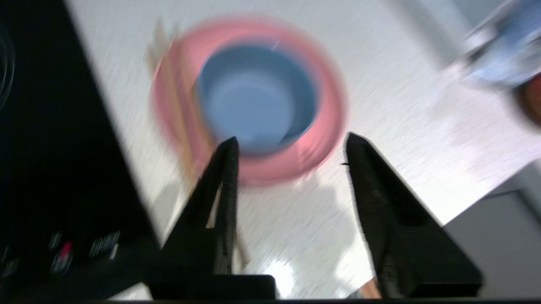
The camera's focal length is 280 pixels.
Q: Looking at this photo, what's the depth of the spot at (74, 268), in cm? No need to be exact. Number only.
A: 21
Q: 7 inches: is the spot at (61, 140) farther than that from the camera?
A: Yes.
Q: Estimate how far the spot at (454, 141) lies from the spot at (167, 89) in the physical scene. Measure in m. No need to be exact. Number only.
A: 0.32
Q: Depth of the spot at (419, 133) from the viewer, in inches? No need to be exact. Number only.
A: 12
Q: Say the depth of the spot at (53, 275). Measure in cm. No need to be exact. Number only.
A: 21
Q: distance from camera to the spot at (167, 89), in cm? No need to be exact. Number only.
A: 26
